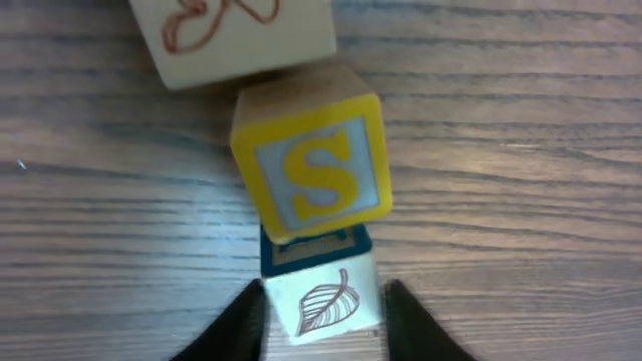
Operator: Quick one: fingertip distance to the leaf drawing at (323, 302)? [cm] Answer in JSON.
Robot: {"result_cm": 0.7}
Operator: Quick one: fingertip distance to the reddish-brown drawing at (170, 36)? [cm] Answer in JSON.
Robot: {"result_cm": 7.5}
